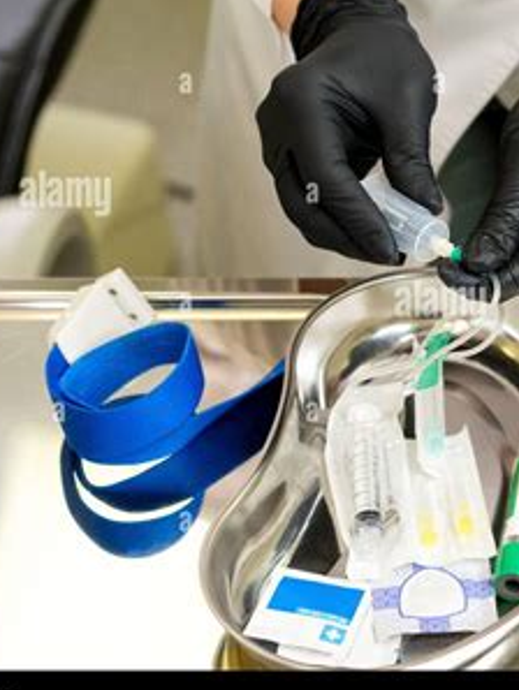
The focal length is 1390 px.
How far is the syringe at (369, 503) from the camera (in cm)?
92.7
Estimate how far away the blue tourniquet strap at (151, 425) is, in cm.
96.7
